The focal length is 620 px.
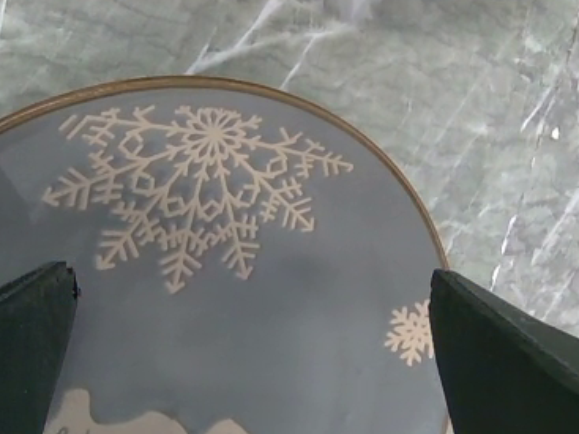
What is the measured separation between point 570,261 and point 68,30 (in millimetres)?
250

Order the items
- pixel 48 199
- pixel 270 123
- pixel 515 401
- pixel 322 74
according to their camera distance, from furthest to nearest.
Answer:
pixel 322 74
pixel 270 123
pixel 48 199
pixel 515 401

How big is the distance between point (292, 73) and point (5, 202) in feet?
0.332

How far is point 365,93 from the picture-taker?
22.5cm

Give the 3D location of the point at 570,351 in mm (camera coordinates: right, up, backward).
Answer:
(43, -20, -95)

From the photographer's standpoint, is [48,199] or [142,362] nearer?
[48,199]

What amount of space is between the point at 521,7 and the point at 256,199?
0.148 metres

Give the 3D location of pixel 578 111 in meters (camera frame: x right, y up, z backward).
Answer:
(0.134, 0.049, -0.287)

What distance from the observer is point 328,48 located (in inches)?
8.42

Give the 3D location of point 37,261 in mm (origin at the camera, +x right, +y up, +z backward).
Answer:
(-68, -12, -166)

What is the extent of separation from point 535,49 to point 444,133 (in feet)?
0.200

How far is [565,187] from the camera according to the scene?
0.292m

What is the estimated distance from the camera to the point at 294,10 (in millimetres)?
205

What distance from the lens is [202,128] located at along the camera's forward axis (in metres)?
0.177

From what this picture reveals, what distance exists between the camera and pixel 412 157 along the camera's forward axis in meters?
0.241

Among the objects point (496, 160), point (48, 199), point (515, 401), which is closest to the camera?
point (515, 401)

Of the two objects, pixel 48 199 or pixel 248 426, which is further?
pixel 248 426

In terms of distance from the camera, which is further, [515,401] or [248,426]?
[248,426]

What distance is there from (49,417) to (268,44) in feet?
0.438

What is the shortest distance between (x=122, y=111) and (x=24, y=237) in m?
0.042

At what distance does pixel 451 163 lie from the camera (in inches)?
9.94

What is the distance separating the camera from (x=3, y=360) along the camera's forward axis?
0.110 meters

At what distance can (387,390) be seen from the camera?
0.236m
